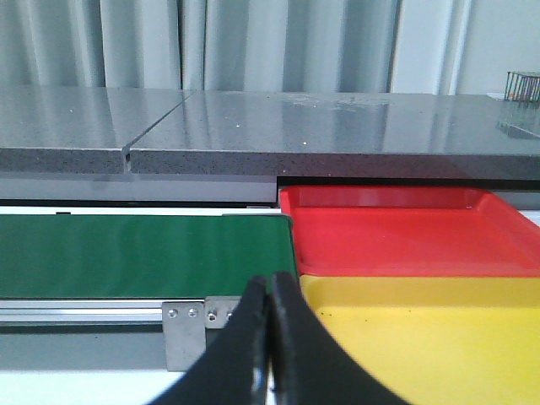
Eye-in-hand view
I need to move sideways to line up with the yellow tray at (421, 337), and the move is 5.3 in to the right.
The fingertips would come level with the yellow tray at (421, 337) after a forward move of 8.4 in.
For the jaws to point directly at the yellow tray at (421, 337), the camera frame direction is down.
